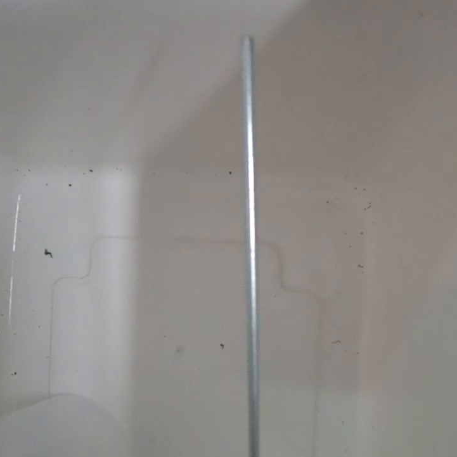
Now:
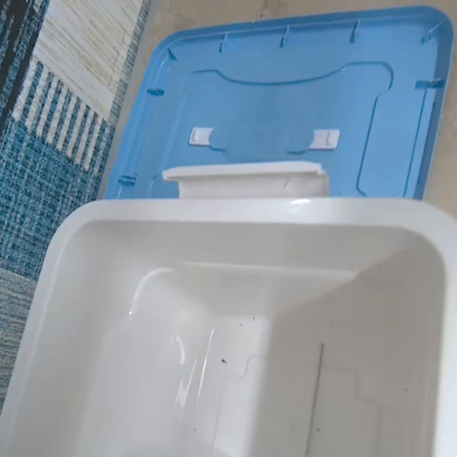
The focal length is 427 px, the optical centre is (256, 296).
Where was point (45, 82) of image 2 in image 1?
out of view
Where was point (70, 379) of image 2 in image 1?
out of view
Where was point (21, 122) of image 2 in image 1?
out of view
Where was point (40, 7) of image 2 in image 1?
out of view
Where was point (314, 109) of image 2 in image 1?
out of view
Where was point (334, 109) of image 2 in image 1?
out of view
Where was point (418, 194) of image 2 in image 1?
out of view
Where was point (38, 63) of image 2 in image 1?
out of view
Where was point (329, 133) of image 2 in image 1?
out of view
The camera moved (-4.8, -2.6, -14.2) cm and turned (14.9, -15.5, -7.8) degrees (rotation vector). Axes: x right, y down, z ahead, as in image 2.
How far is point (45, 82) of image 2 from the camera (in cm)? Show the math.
Same point in image 1: out of view, so can't triangulate
Estimated depth ≈ 46.8 cm
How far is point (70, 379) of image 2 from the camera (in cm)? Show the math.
Same point in image 1: out of view, so can't triangulate
Estimated depth ≈ 27.3 cm
